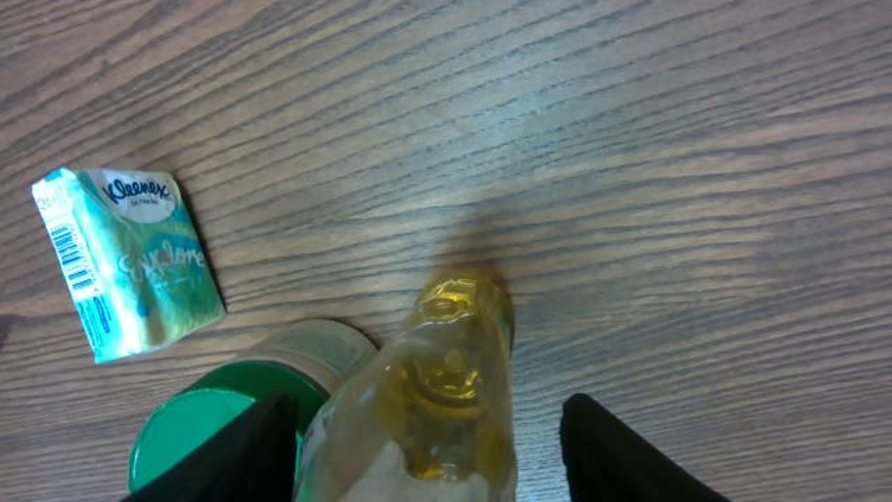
Using clock directions with 12 straight ahead, is the green-lidded jar at pixel (179,430) nearer 3 o'clock or 9 o'clock for someone in front of the camera facing it? 3 o'clock
Should someone push the green-lidded jar at pixel (179,430) leftward, as the camera sees it, to bring it within the gripper's reach? No
If this photo were cropped to just its right half, would most of the tissue pack at pixel (126,258) survive the crop? No
A horizontal line sweeps up the photo from the bottom edge. Which of the green-lidded jar at pixel (179,430) or the tissue pack at pixel (126,258) does it touch first? The green-lidded jar
Would a gripper nudging the tissue pack at pixel (126,258) straight to the image's vertical midline push it right or left? Right
